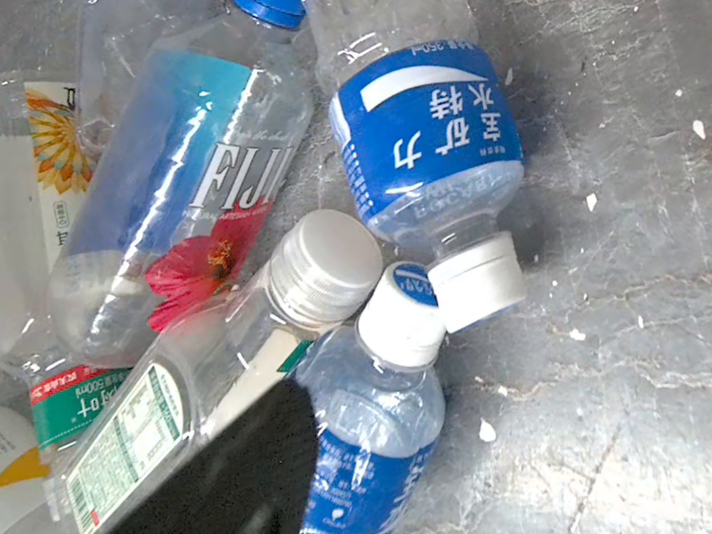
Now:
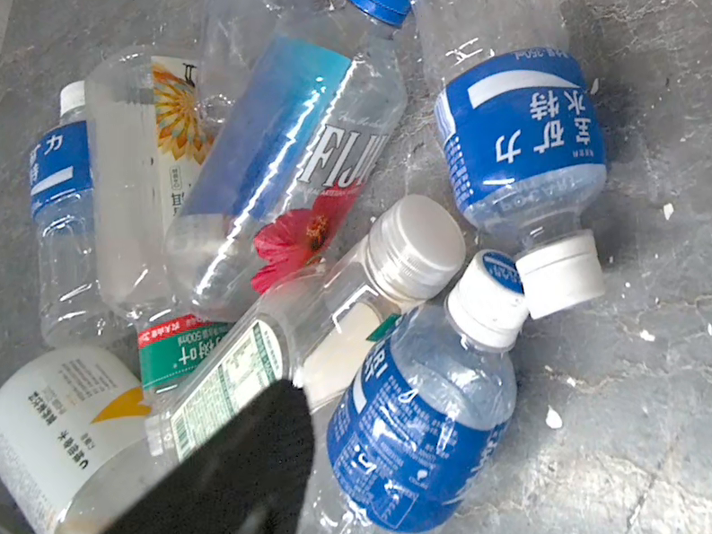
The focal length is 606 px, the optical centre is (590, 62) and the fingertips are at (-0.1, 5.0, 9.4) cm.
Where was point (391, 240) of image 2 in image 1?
[295, 262]
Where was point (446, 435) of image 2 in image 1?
[362, 468]
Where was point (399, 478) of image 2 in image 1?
[313, 521]
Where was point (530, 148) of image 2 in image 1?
[431, 150]
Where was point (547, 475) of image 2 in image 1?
[483, 491]
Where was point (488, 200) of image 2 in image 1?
[390, 210]
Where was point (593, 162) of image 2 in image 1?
[506, 159]
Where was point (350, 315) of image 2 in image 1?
[260, 346]
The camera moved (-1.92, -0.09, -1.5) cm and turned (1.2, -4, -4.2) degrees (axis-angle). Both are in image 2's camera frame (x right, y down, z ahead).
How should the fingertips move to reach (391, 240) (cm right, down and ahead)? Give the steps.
In image 1: (295, 262)
Lens distortion: small
With the camera's turn undone = (295, 262) rotated by (-1.2, 4, 4.2) degrees = (330, 249)
Disparity in x = 330 - 391 = -61 px
Pixels from centre = 330 - 590 = -260 px
Depth = (focal length · move right - pixels from centre · move ahead) / disparity = (606 · (-1.92) - (-260) · (-1.5)) / (-61) = (-1163.52 - 390) / (-61) = -1553.52 / (-61) = 25.5 cm
Right of the camera ≈ -8.3 cm
Down from the camera ≈ 7.0 cm
From the fingertips = (right, down, depth) - fingertips = (-8.3, 7.0, 25.5) - (-0.1, 5.0, 9.4) = (-8.2, 2.0, 16.1) cm
Between the fingers? no
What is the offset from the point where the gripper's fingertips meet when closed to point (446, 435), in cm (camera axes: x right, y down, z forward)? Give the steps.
In image 1: (362, 468)
Lens distortion: small
With the camera's turn undone = (362, 468) rotated by (-1.2, 4, 4.2) degrees = (377, 460)
Disparity in x = 377 - 446 = -69 px
Pixels from centre = 377 - 590 = -213 px
Depth = (focal length · move right - pixels from centre · move ahead) / disparity = (606 · (-1.92) - (-213) · (-1.5)) / (-69) = (-1163.52 - 319.5) / (-69) = -1483.02 / (-69) = 21.5 cm
Right of the camera ≈ -5.0 cm
Down from the camera ≈ 12.5 cm
From the fingertips = (right, down, depth) - fingertips = (-5.0, 12.5, 21.5) - (-0.1, 5.0, 9.4) = (-4.9, 7.5, 12.1) cm
Between the fingers? no
